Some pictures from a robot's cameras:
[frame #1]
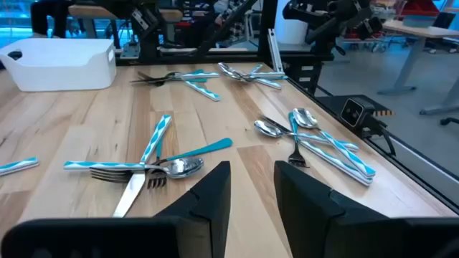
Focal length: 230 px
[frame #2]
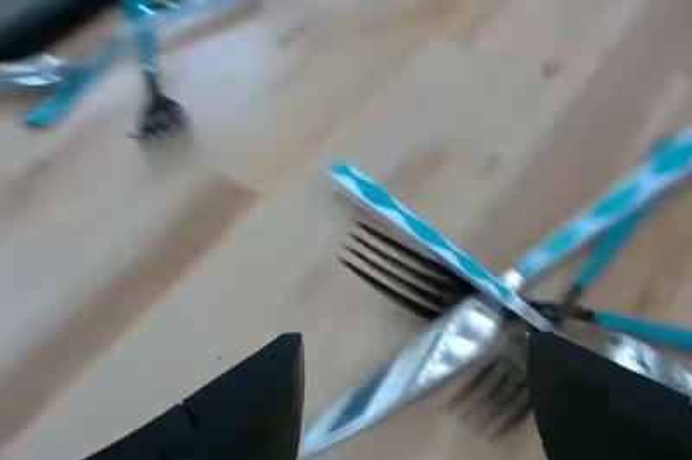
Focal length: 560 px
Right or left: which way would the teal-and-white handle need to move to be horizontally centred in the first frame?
right

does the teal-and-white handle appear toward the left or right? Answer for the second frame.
right

